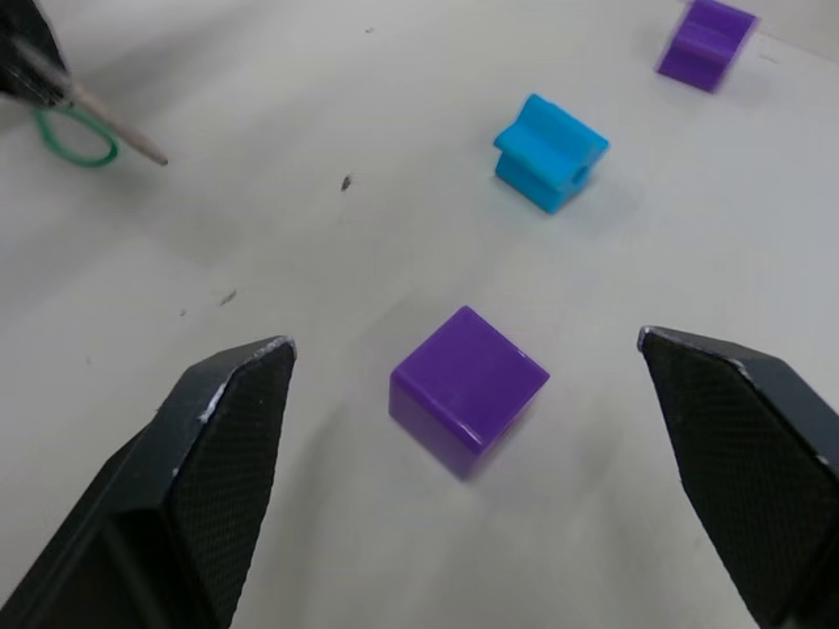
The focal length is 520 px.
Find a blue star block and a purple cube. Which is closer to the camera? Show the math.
Blue star block: pixel (549, 150), depth ~ 17.1 cm
Purple cube: pixel (467, 387), depth ~ 11.4 cm
Comparison: 11.4 < 17.1
Answer: purple cube
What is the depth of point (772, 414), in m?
0.066
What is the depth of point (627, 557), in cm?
11.6
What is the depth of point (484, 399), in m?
0.113
